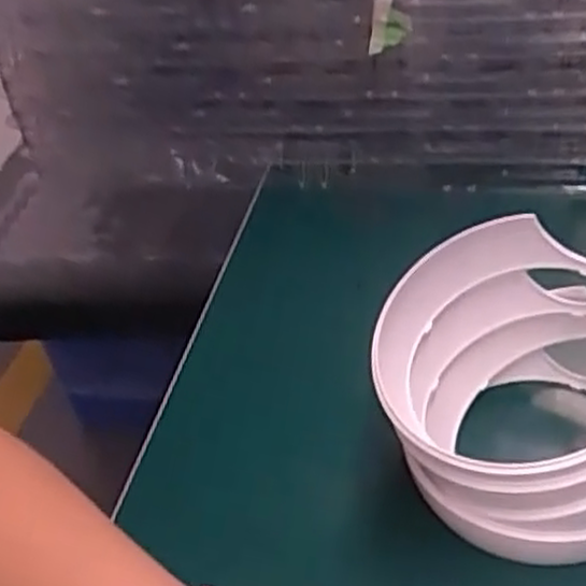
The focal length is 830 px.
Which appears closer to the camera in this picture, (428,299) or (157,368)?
(428,299)

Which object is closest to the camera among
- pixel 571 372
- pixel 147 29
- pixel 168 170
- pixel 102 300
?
pixel 571 372

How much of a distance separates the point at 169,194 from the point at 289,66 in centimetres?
53.0

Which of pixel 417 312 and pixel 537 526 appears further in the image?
pixel 417 312

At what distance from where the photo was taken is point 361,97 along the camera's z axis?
519 mm

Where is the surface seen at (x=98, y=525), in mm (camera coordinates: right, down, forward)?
(-73, 87, 315)

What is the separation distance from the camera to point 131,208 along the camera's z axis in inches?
42.63

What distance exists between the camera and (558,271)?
0.36m

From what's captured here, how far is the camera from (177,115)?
0.57 m

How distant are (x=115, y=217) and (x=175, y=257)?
92 mm

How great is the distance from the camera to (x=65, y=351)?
1279mm

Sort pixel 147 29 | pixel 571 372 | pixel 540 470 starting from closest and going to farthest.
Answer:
pixel 540 470 < pixel 571 372 < pixel 147 29

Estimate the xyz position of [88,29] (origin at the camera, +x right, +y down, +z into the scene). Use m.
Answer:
(-0.130, -0.168, 0.556)

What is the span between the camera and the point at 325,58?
0.52 m

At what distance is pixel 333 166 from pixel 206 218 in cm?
49.5

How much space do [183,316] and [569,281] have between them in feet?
2.82

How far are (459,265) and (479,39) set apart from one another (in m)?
0.19

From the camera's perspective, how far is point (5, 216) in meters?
1.26

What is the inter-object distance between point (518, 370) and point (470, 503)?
0.358 feet

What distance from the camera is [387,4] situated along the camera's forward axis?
0.49 m

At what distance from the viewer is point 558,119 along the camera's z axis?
0.51m

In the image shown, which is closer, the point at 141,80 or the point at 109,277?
the point at 141,80

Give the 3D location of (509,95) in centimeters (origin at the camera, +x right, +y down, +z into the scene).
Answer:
(13.1, -12.0, 50.5)
